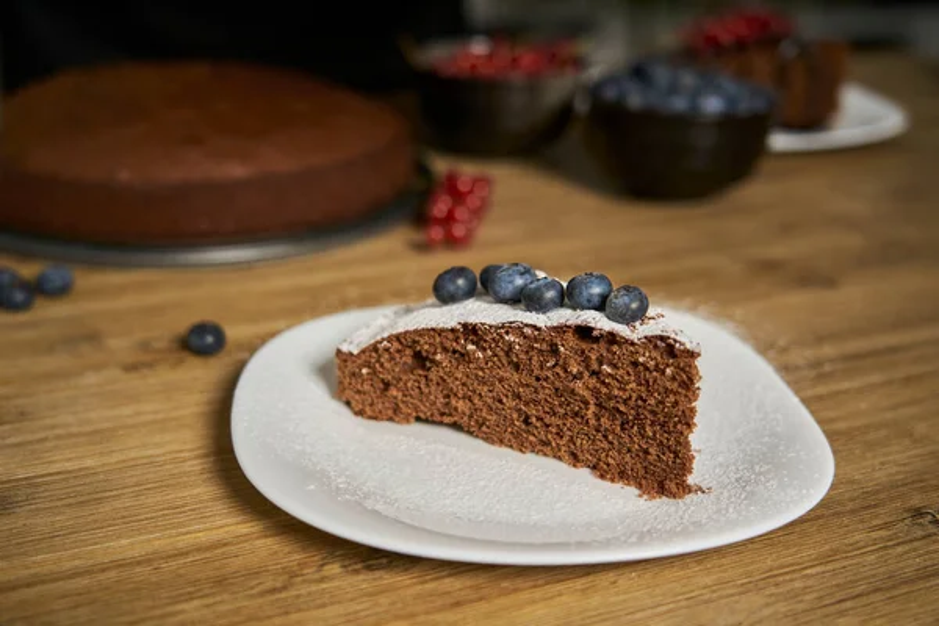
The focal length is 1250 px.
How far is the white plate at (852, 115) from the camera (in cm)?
84.6
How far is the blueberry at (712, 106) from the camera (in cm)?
69.3
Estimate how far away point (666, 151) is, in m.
0.70
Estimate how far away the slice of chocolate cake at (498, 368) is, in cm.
44.4
